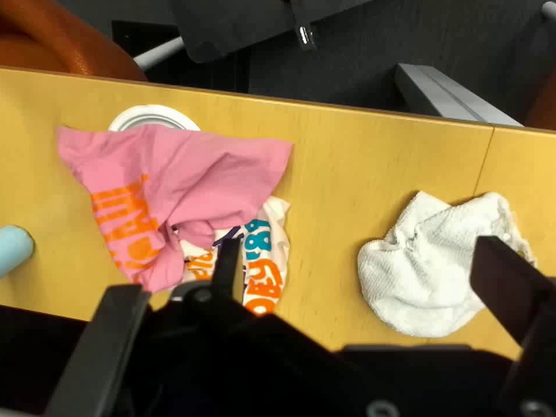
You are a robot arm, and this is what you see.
Operator: Given 0.6 m, is the spot at (135, 23) nearer the camera than that? True or false?
Robot: False
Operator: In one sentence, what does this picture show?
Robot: It shows a robot gripper's view of crumpled cloths lying on a yellowish wooden table.
Operator: Of the white textured cloth at (429, 278) and the spot at (339, 88), which has the smaller depth?
Robot: The white textured cloth at (429, 278)
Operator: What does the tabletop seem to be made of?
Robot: It seems to be made of wood or a wood-look laminate.
Operator: What's the as-the-crow-flies distance from the spot at (58, 241) to the white textured cloth at (429, 278) (meters)?
Robot: 0.624 m
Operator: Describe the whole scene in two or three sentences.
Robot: A view from above shows a light wooden surface with several crumpled cloths on it, including a pink one with orange lettering, a printed white one and a plain white one. A round white object is partly hidden under the pink cloth, and a light blue object sits at the left edge. Dark gripper parts show in the foreground, and a dark floor with furniture legs lies beyond the surface.
Operator: camera distance: the spot at (226, 69) less than the pink cloth at (226, 168)? True or false?
Robot: False
